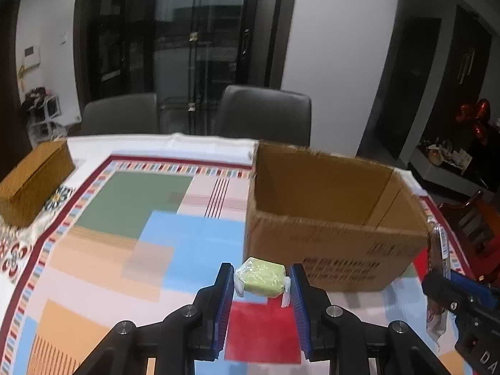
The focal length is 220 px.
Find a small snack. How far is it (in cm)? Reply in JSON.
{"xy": [256, 277], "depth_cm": 11.3}
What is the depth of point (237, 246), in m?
0.355
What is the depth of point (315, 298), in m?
0.088
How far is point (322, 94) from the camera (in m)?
1.154
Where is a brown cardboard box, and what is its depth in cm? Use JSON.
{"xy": [347, 218], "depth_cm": 39.0}
